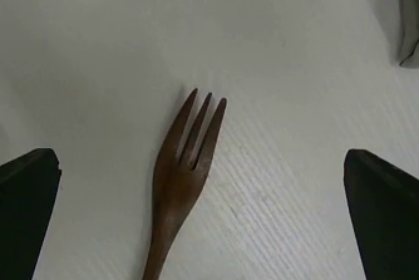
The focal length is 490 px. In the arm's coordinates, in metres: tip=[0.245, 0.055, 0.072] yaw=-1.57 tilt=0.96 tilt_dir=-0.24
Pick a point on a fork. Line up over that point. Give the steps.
Fork: pixel (167, 225)
Spot straight below the gripper: (162, 148)
Offset right in the picture: about 0.002 m
Offset up in the picture: about -0.033 m
Picture right, in the arm's axes = (cos(yaw), sin(yaw)) = (cos(-1.57), sin(-1.57)) = (0.001, -1.000)
Picture up, in the arm's axes = (-sin(yaw), cos(yaw)) = (1.000, 0.001)
Move = offset right * picture right + offset up * picture up = 0.002 * (0.001, -1.000) + (-0.033) * (1.000, 0.001) = (-0.033, -0.002) m
Target = tip + move = (0.245, 0.055) + (-0.033, -0.002) = (0.212, 0.053) m
Distance to move = sqrt((-0.033)^2 + (-0.002)^2) = 0.033 m
Lined up to begin with (within 0.02 m)? 0.033 >= 0.02, so no
